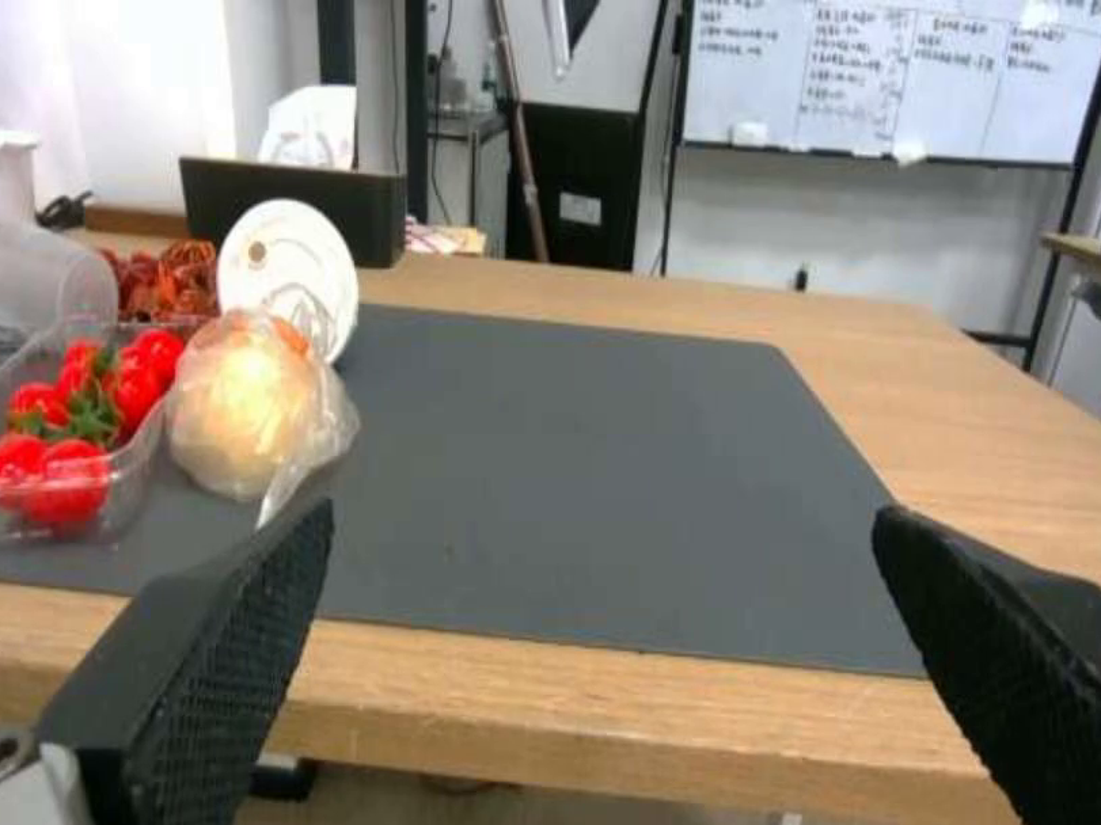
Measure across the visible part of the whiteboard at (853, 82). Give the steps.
Real size ≈ 145.3 cm
Endpoints: (686, 82), (1094, 82)
Size in the image = 1094 − 686 = 408 px
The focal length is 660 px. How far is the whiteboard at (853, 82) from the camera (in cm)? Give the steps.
Distance = focal length × real size ÷ size in the image = 660 × 145.3 ÷ 408 = 235.0 cm
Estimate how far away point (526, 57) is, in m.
2.513
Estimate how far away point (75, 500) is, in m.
0.277
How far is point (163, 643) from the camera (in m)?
0.074
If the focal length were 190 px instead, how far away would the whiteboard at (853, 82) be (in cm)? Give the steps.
Distance = focal length × real size ÷ size in the image = 190 × 145.3 ÷ 408 = 67.7 cm
